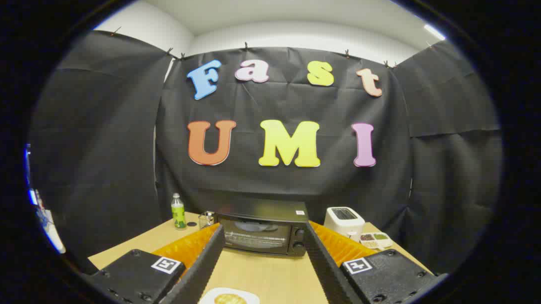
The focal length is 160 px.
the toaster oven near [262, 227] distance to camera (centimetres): 45.3
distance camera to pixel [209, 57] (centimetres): 99.7
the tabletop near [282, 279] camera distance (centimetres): 34.2
